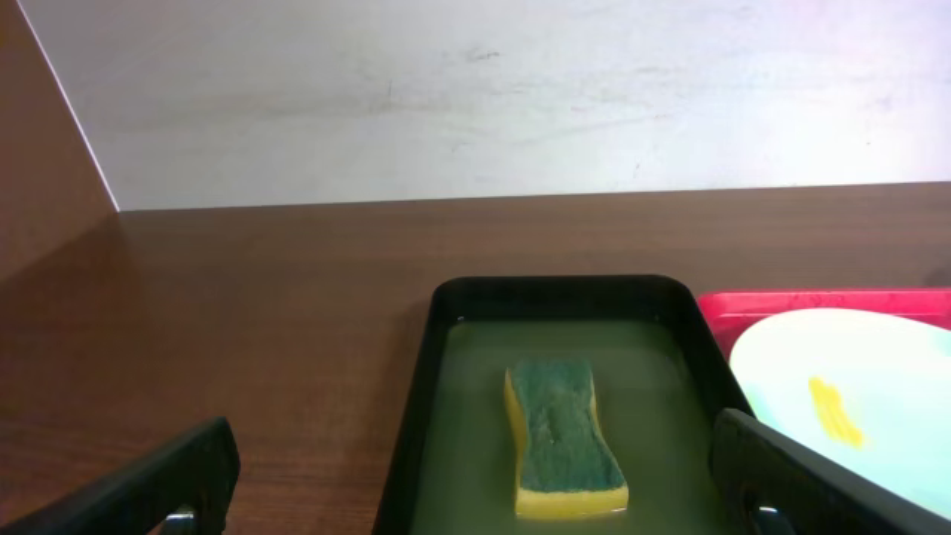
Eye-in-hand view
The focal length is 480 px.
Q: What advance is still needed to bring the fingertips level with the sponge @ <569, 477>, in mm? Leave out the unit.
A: 98
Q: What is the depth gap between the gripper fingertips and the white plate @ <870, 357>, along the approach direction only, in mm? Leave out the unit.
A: 197
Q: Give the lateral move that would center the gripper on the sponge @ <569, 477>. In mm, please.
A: right 47
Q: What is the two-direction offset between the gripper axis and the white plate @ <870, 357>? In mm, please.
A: right 270 / down 127
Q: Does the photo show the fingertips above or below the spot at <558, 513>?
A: above
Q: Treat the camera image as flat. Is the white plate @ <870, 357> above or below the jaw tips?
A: above
